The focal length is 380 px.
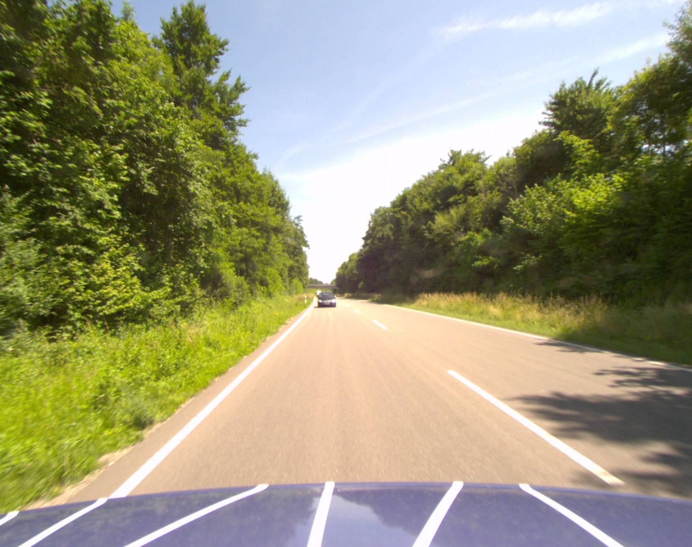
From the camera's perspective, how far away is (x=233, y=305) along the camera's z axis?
68.2 feet

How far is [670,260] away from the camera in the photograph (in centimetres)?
1365

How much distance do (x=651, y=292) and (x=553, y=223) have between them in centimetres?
841

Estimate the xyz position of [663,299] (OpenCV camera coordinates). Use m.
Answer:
(10.66, 0.92, 13.23)

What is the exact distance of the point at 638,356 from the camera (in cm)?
832

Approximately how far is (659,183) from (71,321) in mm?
19509

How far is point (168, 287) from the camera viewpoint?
1425 cm

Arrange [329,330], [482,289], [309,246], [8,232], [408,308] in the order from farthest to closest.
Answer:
[309,246]
[408,308]
[482,289]
[329,330]
[8,232]

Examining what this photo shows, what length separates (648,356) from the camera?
823 centimetres

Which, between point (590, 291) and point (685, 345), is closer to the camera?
point (685, 345)

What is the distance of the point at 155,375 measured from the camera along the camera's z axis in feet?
23.8

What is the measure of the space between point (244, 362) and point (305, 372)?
2.38m

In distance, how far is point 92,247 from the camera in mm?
10158

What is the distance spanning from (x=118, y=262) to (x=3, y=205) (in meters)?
3.89

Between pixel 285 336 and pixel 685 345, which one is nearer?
pixel 685 345

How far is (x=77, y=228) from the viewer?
8.60 meters

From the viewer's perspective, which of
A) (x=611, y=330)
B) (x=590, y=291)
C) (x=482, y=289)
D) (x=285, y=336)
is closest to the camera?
(x=611, y=330)

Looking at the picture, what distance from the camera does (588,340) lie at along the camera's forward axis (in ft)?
35.8

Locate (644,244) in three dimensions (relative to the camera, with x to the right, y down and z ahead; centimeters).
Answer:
(1145, -107, 1519)

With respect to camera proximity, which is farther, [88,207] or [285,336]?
[285,336]

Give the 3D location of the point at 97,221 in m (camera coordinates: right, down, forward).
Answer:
(-7.35, -1.52, 10.95)

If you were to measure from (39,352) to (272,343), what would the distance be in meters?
6.10

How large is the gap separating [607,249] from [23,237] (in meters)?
21.2
